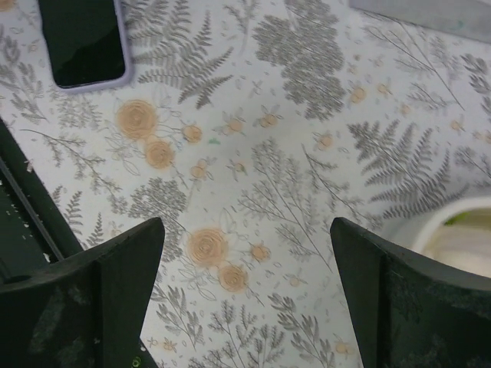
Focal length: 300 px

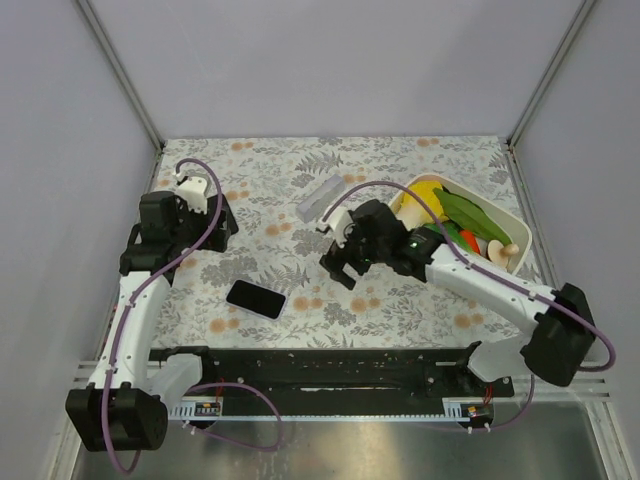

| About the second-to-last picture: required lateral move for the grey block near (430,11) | Right |
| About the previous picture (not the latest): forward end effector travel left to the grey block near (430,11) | 23.7 cm |
